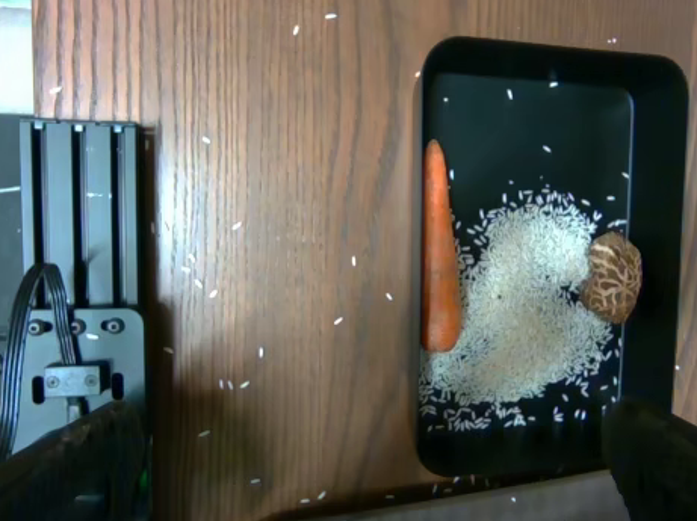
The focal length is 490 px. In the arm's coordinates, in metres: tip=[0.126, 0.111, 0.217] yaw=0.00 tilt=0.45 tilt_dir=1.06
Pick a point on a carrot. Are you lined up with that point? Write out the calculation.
Carrot: pixel (442, 290)
Where the gripper would land: (291, 279)
Error right in the image ≈ 0.092 m
Error up in the image ≈ -0.005 m
Image right, in the arm's axes = (cos(yaw), sin(yaw)) = (cos(0.00), sin(0.00)) = (1.000, 0.000)
Image up, in the arm's axes = (-sin(yaw), cos(yaw)) = (0.000, 1.000)
Move = error right · image right + error up · image up = 0.092 · (1.000, 0.000) + (-0.005) · (0.000, 1.000) = (0.092, -0.005) m
Target = tip + move = (0.126, 0.111) + (0.092, -0.005) = (0.218, 0.106) m
Distance to move = √(0.092² + (-0.005)²) = 0.092 m
Lined up (within 0.02 m)? 0.092 ≥ 0.02, so no
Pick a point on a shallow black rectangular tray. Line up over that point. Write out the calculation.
Shallow black rectangular tray: pixel (607, 117)
Where the gripper would land: (291, 279)
Error right in the image ≈ 0.223 m
Error up in the image ≈ 0.115 m
Image right, in the arm's axes = (cos(yaw), sin(yaw)) = (cos(0.00), sin(0.00)) = (1.000, 0.000)
Image up, in the arm's axes = (-sin(yaw), cos(yaw)) = (0.000, 1.000)
Move = error right · image right + error up · image up = 0.223 · (1.000, 0.000) + 0.115 · (0.000, 1.000) = (0.223, 0.115) m
Target = tip + move = (0.126, 0.111) + (0.223, 0.115) = (0.349, 0.226) m
Distance to move = √(0.223² + 0.115²) = 0.251 m
Lined up to begin with (within 0.02 m)? 0.251 ≥ 0.02, so no
